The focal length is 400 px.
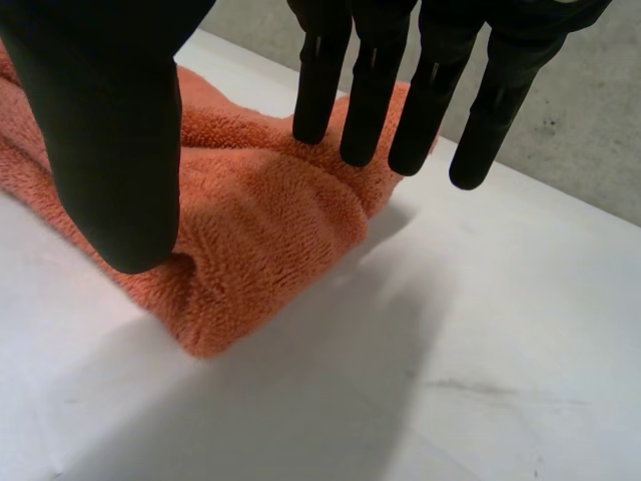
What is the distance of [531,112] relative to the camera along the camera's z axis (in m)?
0.550

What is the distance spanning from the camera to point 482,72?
569 millimetres

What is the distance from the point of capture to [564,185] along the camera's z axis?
555 mm

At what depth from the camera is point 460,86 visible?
0.586 meters

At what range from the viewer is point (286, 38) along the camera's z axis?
0.707 m

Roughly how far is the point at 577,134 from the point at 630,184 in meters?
0.094

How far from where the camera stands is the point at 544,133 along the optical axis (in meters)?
0.551

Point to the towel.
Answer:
(251, 210)

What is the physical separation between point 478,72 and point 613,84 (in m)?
0.167

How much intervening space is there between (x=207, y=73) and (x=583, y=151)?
0.544 meters

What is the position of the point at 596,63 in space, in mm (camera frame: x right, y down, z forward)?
(357, -222, 500)

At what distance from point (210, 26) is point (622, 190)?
761 mm

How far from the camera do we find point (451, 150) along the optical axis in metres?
0.570

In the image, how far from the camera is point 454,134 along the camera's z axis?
61.1 cm

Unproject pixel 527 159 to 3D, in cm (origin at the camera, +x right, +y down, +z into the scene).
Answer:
(30.6, -11.3, 57.0)
